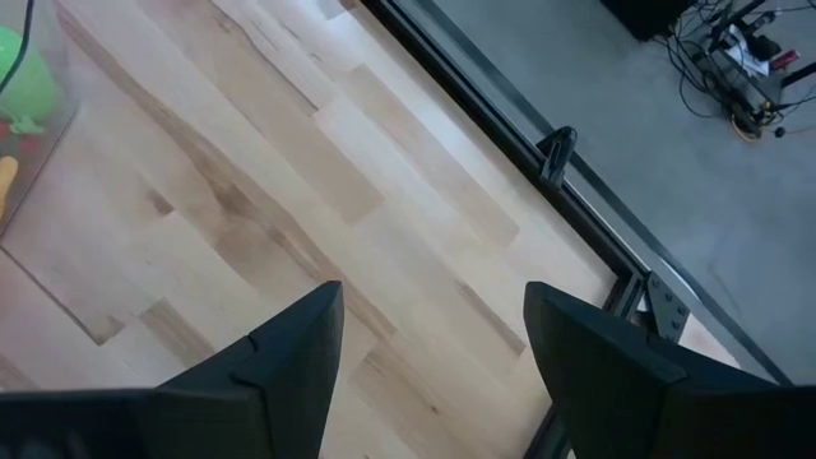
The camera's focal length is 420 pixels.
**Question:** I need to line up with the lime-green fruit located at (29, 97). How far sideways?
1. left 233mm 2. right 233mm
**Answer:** 1

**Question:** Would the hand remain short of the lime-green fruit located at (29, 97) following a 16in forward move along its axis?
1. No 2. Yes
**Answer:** 1

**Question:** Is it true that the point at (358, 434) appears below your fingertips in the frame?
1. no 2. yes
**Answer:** 2

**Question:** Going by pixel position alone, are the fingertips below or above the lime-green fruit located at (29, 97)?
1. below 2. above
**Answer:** 1

